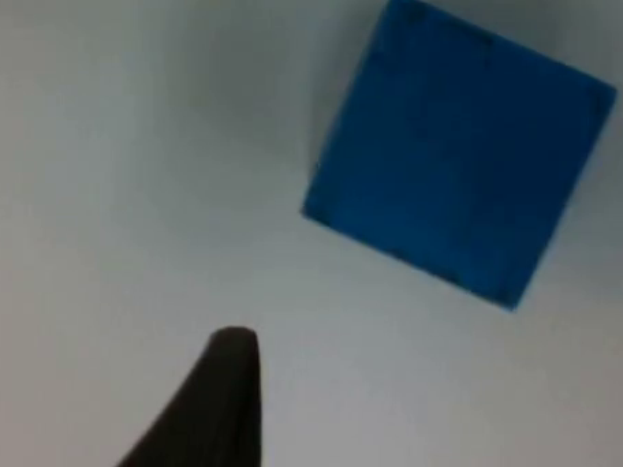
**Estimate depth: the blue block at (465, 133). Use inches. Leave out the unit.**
6.5

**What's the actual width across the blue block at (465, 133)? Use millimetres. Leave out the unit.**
48

